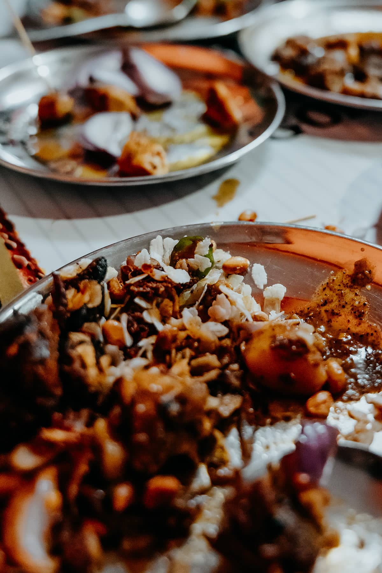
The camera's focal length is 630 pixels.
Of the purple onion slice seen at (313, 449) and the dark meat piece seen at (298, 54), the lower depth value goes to the purple onion slice.
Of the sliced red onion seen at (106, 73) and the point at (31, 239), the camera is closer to the point at (31, 239).
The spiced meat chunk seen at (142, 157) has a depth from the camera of 14.3 inches.
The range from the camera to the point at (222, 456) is 10.0 inches.
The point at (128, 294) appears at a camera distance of 11.2 inches.
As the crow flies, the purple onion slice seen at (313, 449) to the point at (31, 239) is 7.7 inches.
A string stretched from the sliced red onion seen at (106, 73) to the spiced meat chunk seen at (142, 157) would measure 4.5 inches.
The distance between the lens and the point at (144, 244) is 11.9 inches.
